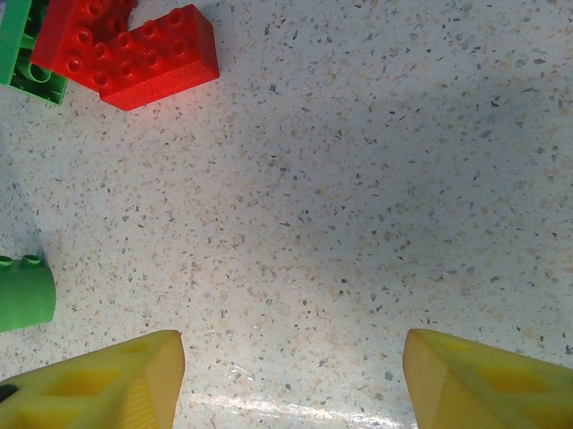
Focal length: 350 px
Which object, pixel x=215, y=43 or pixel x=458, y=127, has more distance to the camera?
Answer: I think pixel x=215, y=43.
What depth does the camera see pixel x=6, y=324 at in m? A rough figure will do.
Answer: I'd say 0.19m.
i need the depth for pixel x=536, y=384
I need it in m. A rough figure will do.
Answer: About 0.07m from the camera.
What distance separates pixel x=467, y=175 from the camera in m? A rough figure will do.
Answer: Pixel x=467, y=175 sits about 0.14m away.
